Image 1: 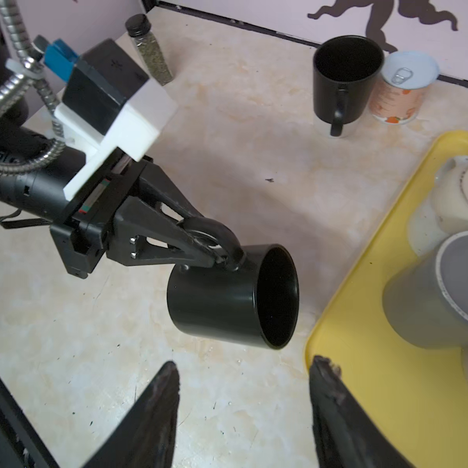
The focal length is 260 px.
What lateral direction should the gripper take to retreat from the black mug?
left
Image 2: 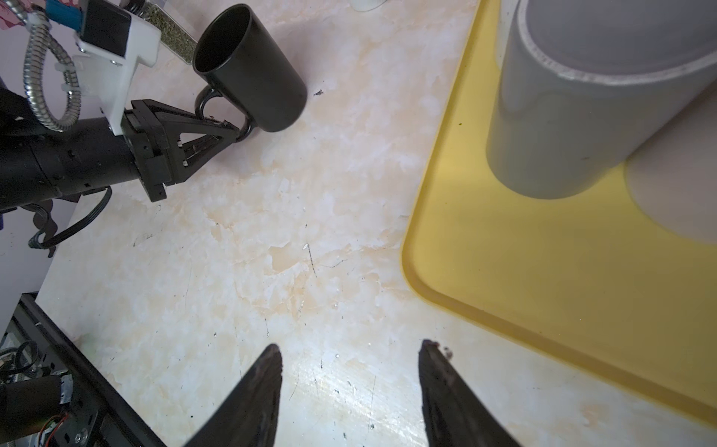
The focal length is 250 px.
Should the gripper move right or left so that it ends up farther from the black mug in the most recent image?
right
